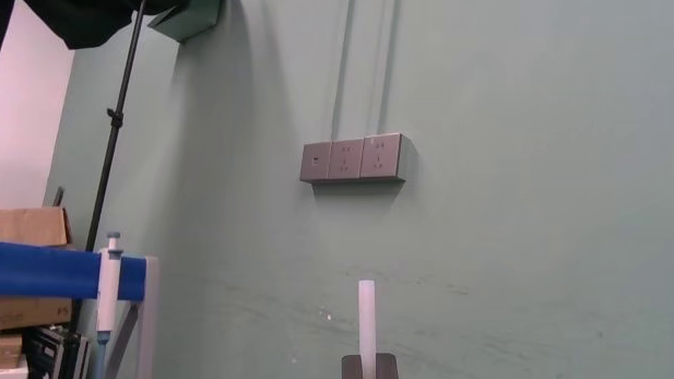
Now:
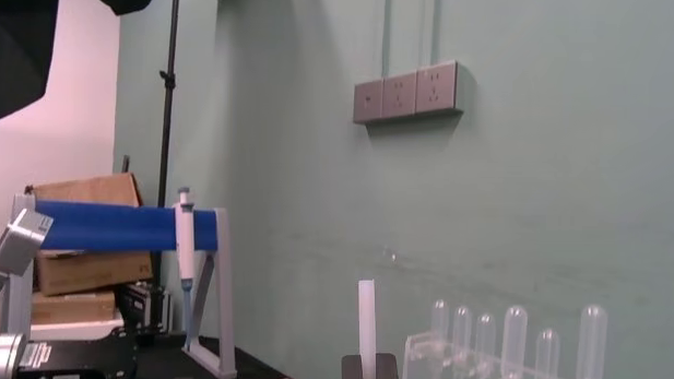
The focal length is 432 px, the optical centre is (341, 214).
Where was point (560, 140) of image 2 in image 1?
[492, 216]
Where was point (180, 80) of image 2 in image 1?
[128, 120]
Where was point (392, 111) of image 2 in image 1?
[338, 174]
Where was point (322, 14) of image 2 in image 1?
[279, 74]
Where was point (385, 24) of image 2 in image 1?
[337, 91]
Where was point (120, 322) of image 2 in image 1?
[24, 371]
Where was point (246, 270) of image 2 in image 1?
[175, 321]
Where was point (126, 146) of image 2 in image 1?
[62, 178]
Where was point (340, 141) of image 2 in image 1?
[285, 197]
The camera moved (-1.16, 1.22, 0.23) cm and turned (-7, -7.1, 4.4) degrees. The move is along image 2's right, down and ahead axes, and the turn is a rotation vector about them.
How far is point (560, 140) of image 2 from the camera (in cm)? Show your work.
Same point in image 1: (492, 216)
Lens distortion: small
Without the rotation = (492, 216) rotated by (7, 7.1, -4.4) degrees = (554, 147)
Parallax in y = 147 - 140 = 7 px, too small to triangulate
Depth ~ 67.3 cm
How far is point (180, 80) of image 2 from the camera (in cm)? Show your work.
Same point in image 1: (128, 120)
Lens distortion: small
Without the rotation = (128, 120) rotated by (7, 7.1, -4.4) degrees = (177, 84)
Parallax in y = 84 - 80 = 4 px, too small to triangulate
Depth ~ 178.0 cm
